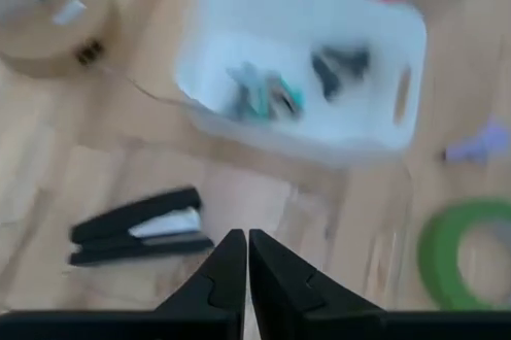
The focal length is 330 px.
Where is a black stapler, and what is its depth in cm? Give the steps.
Position in the image: (151, 227)
Edge pixels: (78, 247), (199, 217)
Size in the image = √((199 - 78)² + (247 - 217)²) = 125 px
Actual size ≈ 11.0 cm
Distance = focal length × actual size / size in the image = 330 × 11.0 / 125 = 29.0 cm
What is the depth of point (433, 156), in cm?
36.7
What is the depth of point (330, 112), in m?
0.362
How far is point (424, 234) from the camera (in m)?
0.323
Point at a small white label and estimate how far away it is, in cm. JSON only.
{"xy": [61, 15], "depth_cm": 33.6}
